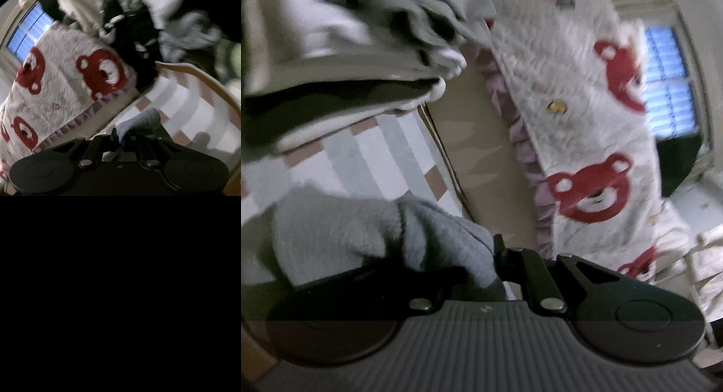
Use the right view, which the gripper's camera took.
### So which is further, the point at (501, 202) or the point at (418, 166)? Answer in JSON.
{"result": "point at (501, 202)"}

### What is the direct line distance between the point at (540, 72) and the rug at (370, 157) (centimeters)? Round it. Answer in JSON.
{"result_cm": 39}

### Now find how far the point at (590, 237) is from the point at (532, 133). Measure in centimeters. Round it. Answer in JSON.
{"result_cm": 34}

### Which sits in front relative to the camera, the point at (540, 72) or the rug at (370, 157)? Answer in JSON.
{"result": "rug at (370, 157)"}

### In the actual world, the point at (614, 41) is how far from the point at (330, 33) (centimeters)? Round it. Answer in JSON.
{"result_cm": 60}

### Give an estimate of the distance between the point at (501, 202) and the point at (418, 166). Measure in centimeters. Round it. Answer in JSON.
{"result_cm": 26}

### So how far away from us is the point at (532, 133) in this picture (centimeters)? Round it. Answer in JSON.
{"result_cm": 51}

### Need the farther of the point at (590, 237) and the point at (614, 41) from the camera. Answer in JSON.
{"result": "point at (590, 237)"}

